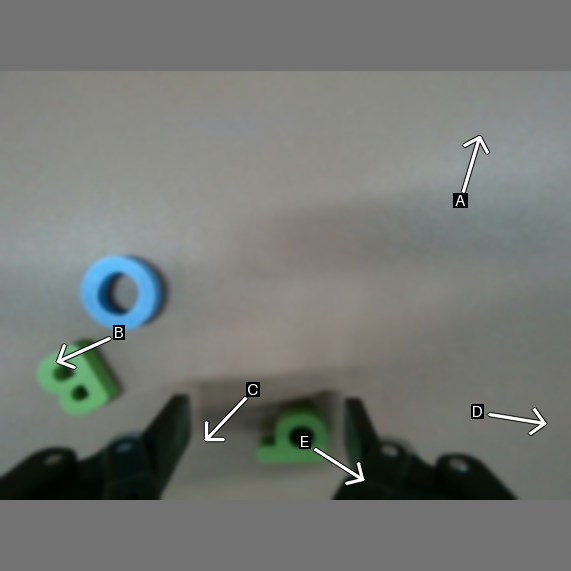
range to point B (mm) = 154
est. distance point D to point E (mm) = 122
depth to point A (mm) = 146
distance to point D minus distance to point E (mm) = 68
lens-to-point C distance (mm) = 165
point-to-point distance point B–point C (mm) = 76
